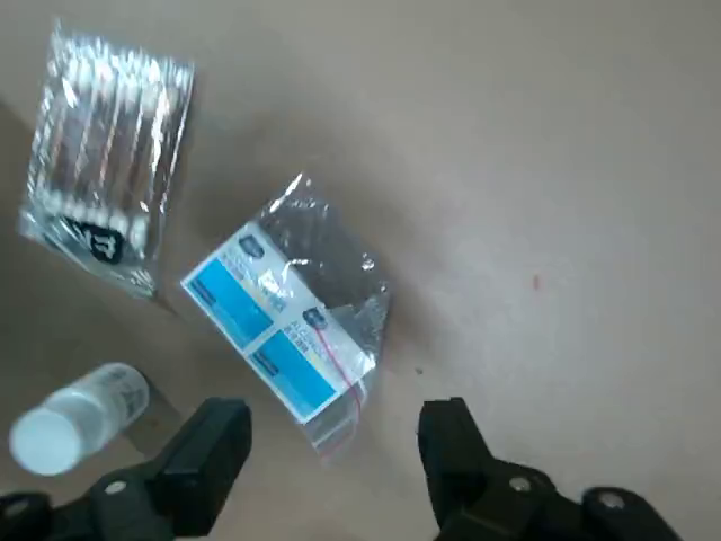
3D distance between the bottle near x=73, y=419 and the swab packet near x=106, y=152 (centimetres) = 13.8
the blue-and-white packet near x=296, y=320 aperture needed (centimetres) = 9.5
